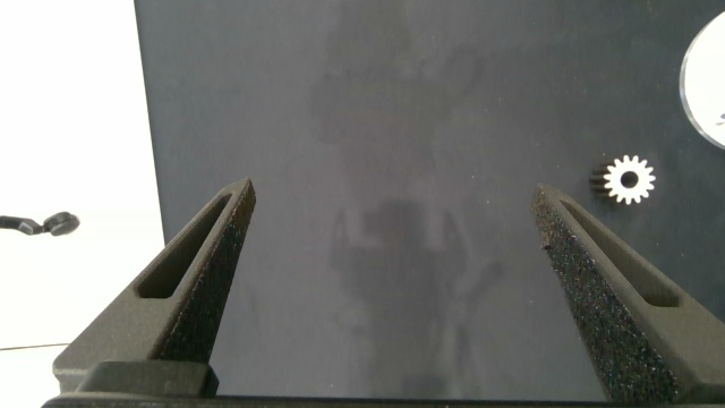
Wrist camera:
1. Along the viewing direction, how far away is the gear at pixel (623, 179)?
326 mm.
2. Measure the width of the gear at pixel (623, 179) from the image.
44 mm.
